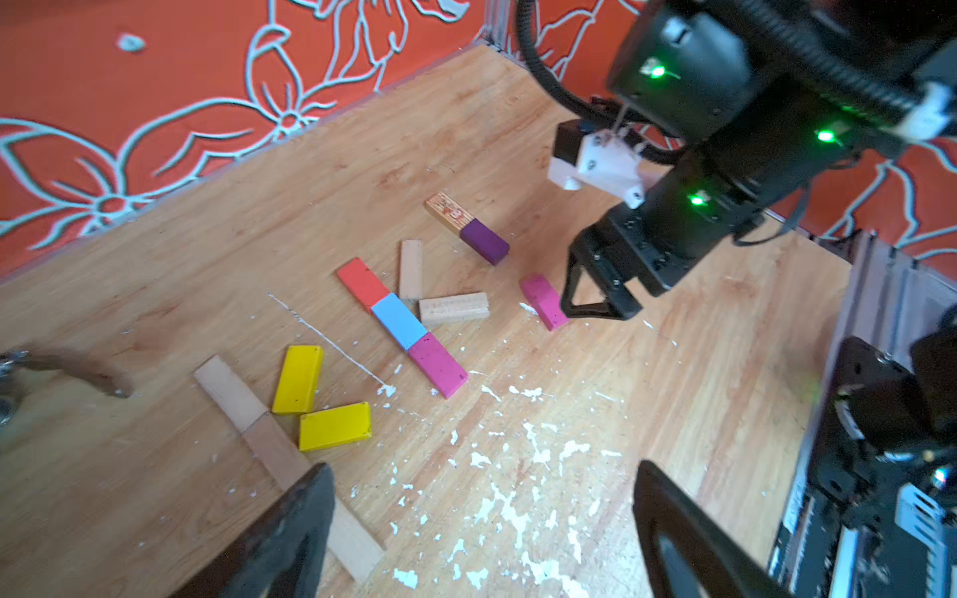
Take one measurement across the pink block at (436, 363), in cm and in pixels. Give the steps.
Physical size ≈ 6.0 cm
Opposite edges: (417, 341), (458, 388)
Size in the image = √((458 - 417)² + (388 - 341)²) = 62 px
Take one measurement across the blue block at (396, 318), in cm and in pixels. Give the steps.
Physical size ≈ 5.8 cm
Opposite edges: (381, 300), (416, 341)
Size in the image = √((416 - 381)² + (341 - 300)²) = 54 px
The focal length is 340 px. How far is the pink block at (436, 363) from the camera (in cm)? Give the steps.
Depth = focal length × physical size / size in the image = 340 × 6.0 / 62 = 32.9 cm
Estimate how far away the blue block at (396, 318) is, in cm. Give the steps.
Depth = focal length × physical size / size in the image = 340 × 5.8 / 54 = 36.5 cm
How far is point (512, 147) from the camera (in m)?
0.527
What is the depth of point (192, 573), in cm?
25.2
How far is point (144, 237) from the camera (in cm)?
38.3
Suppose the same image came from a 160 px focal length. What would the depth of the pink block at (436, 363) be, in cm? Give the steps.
Depth = focal length × physical size / size in the image = 160 × 6.0 / 62 = 15.5 cm
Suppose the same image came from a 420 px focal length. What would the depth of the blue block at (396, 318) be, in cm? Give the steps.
Depth = focal length × physical size / size in the image = 420 × 5.8 / 54 = 45.1 cm
